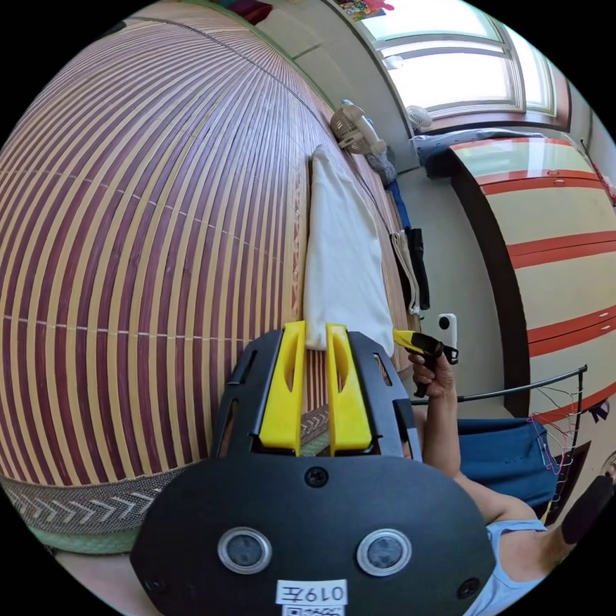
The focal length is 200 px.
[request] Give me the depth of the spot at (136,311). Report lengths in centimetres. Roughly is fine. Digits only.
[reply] 8
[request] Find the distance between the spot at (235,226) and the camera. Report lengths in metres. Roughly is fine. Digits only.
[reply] 0.15
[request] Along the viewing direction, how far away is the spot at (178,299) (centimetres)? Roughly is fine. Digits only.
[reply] 10
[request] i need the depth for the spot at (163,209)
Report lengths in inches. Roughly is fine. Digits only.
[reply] 4
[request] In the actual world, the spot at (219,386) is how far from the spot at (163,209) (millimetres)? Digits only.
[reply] 122
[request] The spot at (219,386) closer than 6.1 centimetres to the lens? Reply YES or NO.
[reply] NO
